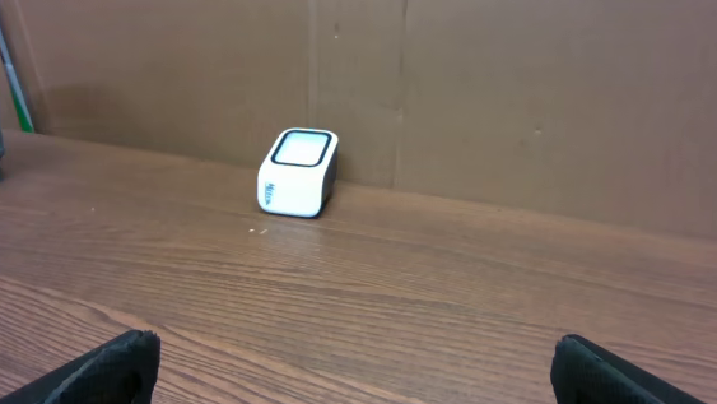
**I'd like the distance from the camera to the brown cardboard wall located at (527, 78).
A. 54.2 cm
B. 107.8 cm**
A.

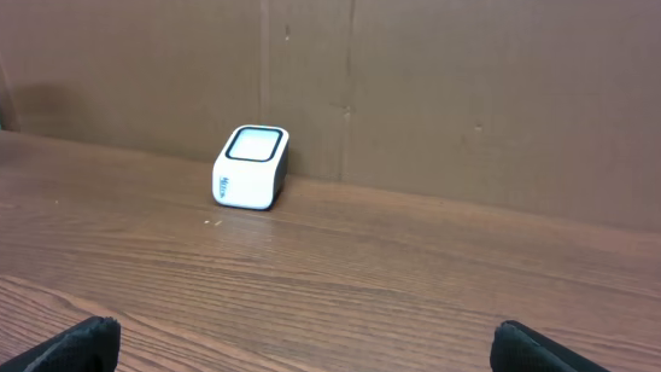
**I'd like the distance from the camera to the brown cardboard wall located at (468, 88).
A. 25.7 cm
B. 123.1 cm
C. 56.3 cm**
C.

